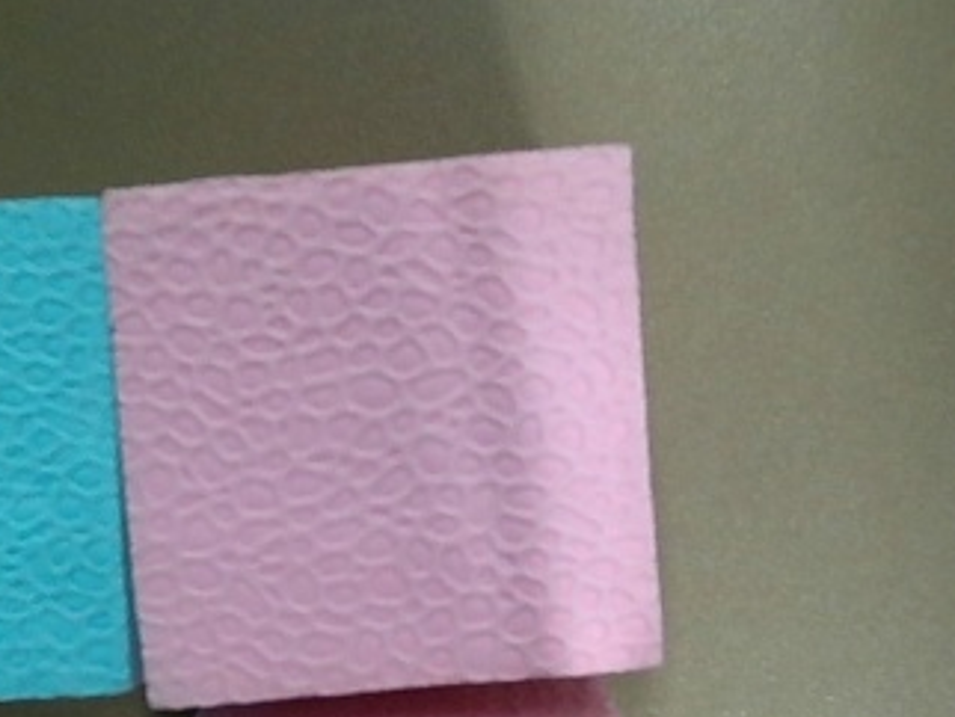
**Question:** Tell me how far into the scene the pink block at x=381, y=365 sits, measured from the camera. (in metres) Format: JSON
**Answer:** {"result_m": 0.130}

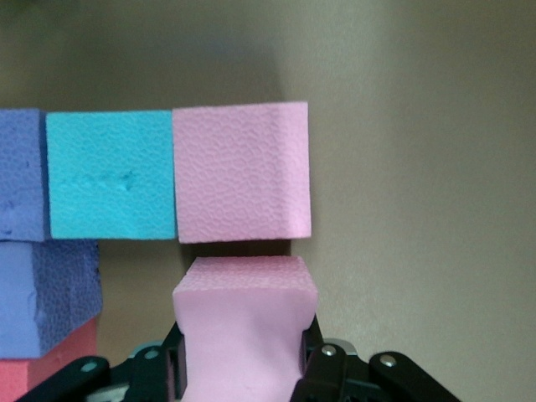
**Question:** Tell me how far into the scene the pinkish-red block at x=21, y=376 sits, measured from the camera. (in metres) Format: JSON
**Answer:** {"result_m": 0.157}

